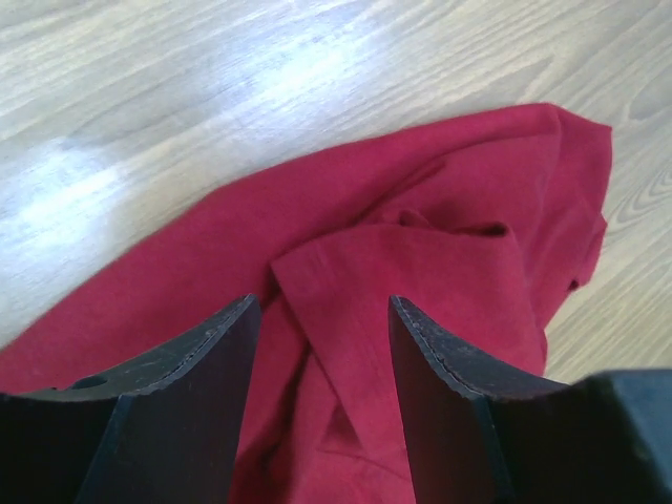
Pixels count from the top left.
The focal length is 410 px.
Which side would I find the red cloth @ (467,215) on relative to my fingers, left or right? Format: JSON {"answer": "right"}
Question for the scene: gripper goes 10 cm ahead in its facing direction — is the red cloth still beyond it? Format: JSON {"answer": false}
